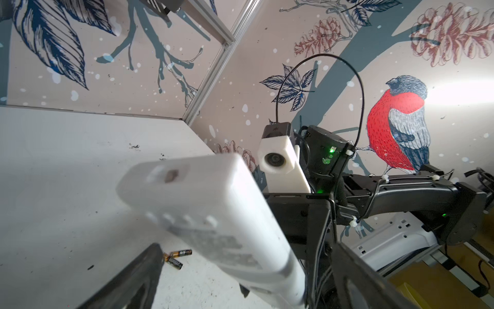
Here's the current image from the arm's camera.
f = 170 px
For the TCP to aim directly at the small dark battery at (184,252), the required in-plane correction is 0.126 m left and 0.254 m down.
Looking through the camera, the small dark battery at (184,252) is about 0.365 m away.
